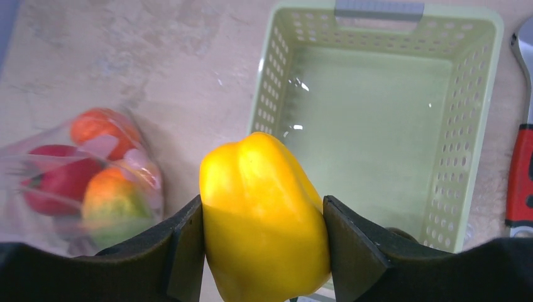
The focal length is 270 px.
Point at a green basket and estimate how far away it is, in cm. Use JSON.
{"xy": [373, 92], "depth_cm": 32.8}
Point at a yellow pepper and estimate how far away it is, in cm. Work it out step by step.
Pixel: (267, 251)
Edge pixels: (204, 223), (321, 212)
Apparent size = √((321 - 204)² + (223 - 212)²) = 118 px
Actual size ≈ 5.4 cm
Distance = focal length · actual size / apparent size = 270 · 5.4 / 118 = 12.4 cm
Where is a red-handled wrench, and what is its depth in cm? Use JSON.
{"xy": [518, 217], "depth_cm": 27.7}
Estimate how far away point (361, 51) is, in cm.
33.4
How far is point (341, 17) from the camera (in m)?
0.277
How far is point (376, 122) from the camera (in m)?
0.325
